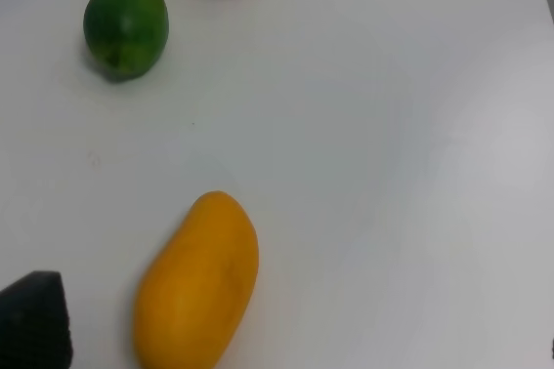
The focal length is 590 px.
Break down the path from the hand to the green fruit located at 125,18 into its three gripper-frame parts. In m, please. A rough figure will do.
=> 0.13 m to the left, 0.00 m up and 0.36 m forward
